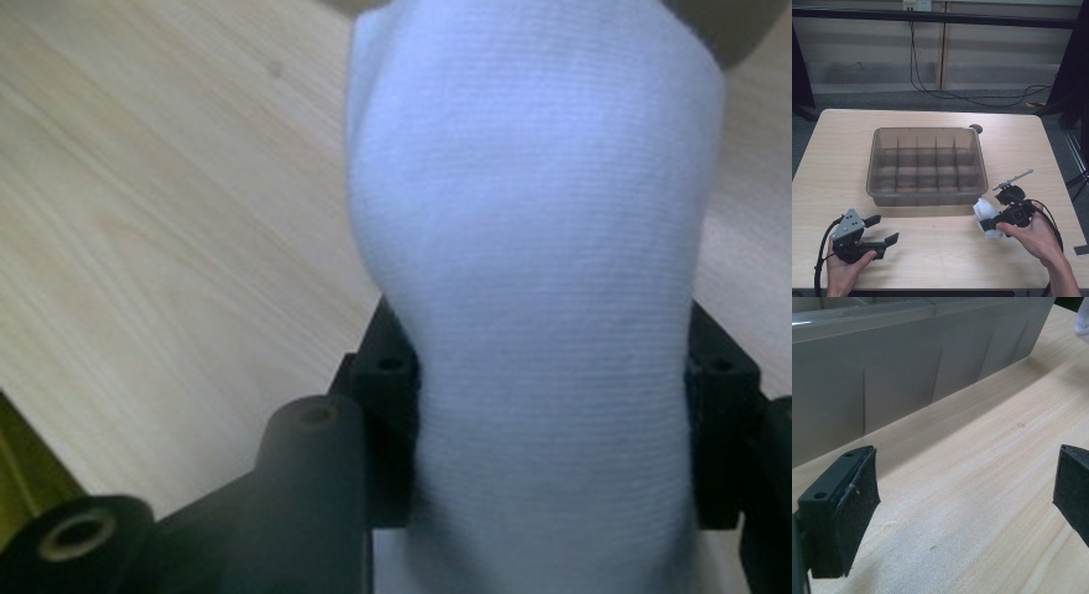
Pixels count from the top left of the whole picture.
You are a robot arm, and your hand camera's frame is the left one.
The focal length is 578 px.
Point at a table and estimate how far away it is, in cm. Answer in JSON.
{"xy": [117, 207], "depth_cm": 20.3}
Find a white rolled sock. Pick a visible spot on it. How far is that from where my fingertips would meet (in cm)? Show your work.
Where the fingertips would meet: pixel (524, 319), depth ≈ 11.2 cm
White rolled sock: pixel (533, 234), depth ≈ 7.0 cm
Ahead = object depth − fingertip depth = 7.0 − 11.2 = -4.2 cm
Right of the fingertips ≈ -0.2 cm
Down from the fingertips ≈ -1.3 cm
Distance = √(ahead² + right² + down²) = √((-4.2)² + (-0.2)² + (-1.3)²) = 4.4 cm
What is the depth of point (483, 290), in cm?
7.2
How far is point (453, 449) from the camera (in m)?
0.076
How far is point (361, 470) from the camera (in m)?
0.061
